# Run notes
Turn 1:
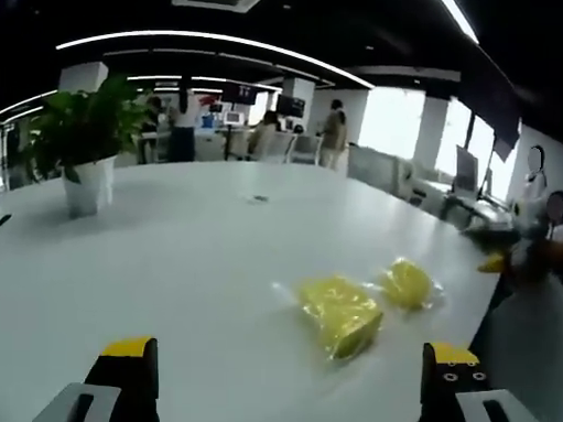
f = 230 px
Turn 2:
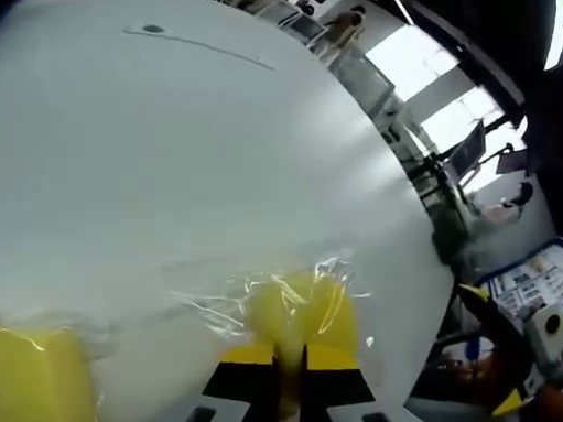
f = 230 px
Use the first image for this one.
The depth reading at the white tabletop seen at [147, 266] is 30 cm.
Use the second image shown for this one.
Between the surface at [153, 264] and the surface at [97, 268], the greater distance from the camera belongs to the surface at [153, 264].
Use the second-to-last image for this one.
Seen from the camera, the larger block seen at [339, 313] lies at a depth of 23 cm.
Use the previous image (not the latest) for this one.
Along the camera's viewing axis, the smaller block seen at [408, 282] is 30 cm out.
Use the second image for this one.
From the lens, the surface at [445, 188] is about 62 cm away.
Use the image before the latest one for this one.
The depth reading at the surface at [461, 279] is 39 cm.
